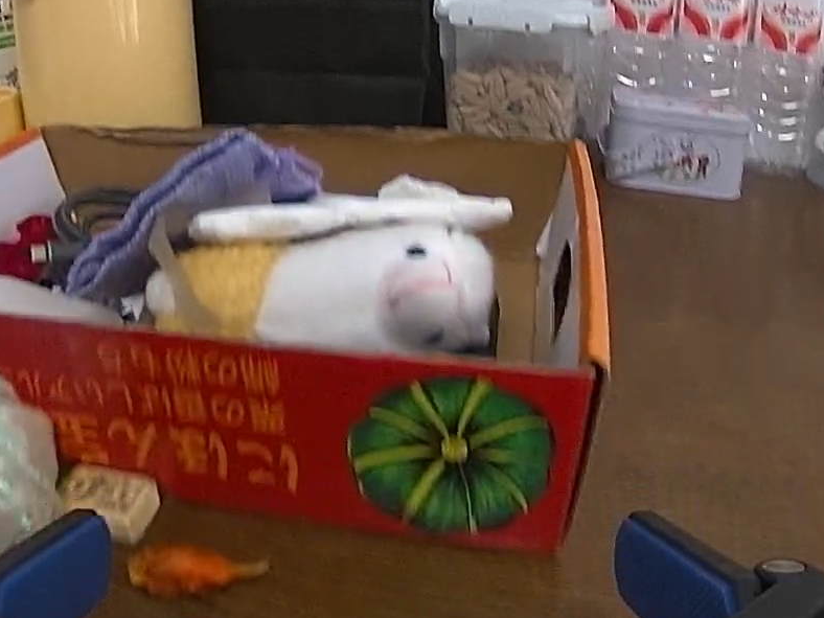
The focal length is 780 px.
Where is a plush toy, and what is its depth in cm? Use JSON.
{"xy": [391, 289], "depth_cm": 24.2}
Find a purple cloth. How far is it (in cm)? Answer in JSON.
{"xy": [228, 170], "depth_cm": 26.0}
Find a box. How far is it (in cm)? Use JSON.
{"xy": [234, 426], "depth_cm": 23.3}
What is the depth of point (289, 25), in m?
0.595
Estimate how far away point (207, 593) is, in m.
0.225
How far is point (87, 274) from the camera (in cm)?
27.5
